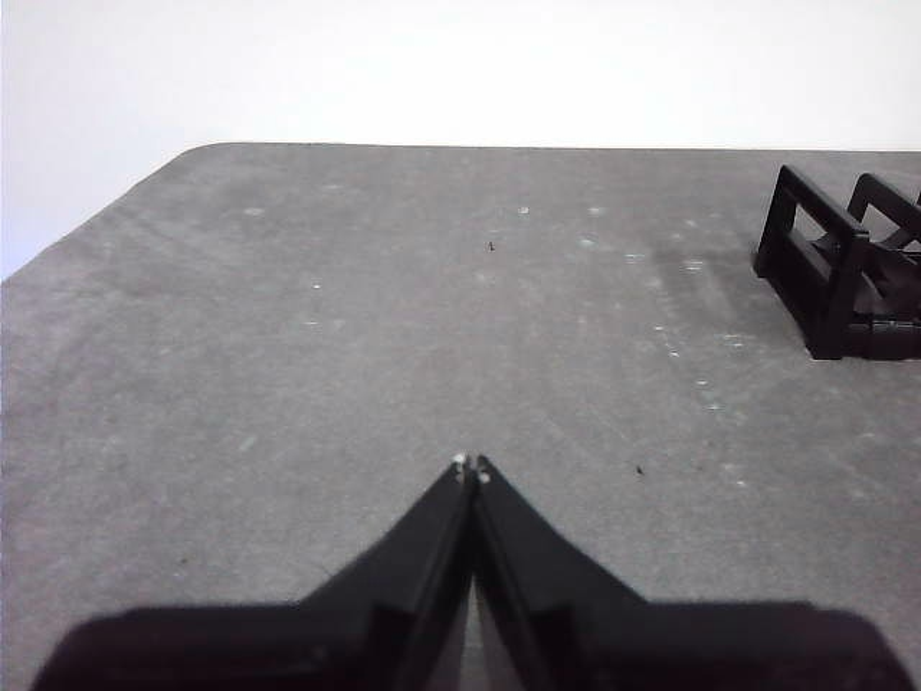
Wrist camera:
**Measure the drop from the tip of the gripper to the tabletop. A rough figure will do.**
12 cm.

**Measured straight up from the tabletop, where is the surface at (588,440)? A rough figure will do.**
0 cm.

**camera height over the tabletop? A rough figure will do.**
22 cm.

